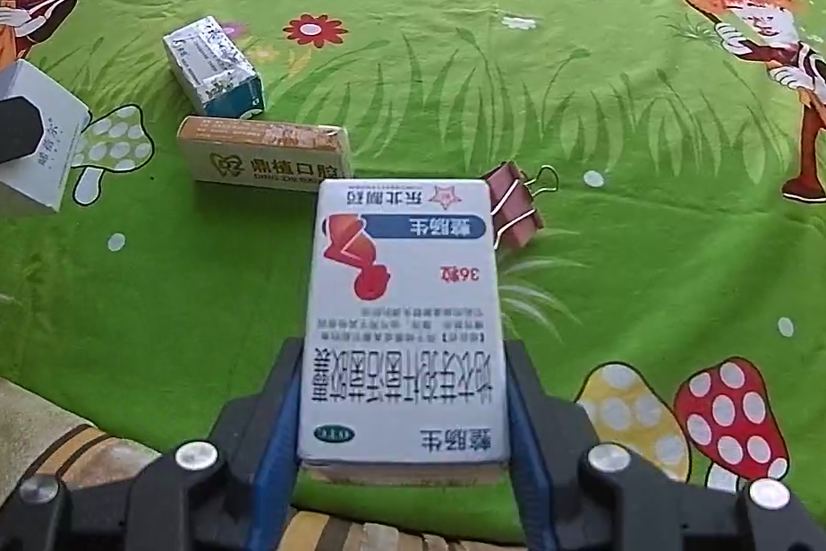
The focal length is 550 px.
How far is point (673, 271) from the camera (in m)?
0.225
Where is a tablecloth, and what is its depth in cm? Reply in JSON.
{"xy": [576, 117], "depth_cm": 27.7}
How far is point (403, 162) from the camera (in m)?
0.262
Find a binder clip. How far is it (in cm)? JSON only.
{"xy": [513, 207], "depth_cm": 22.3}
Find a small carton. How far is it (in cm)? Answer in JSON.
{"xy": [213, 66], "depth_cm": 27.0}
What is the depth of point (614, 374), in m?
0.200
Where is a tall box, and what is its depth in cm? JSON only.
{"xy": [404, 314], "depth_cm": 11.1}
